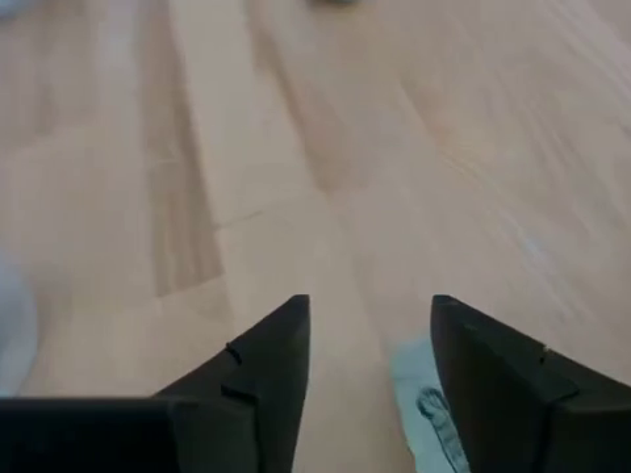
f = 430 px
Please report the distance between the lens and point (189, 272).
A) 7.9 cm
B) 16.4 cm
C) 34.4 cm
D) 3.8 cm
B
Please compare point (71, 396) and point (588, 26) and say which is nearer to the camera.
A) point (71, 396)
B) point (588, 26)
A
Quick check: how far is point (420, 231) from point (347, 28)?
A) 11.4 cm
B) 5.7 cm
A
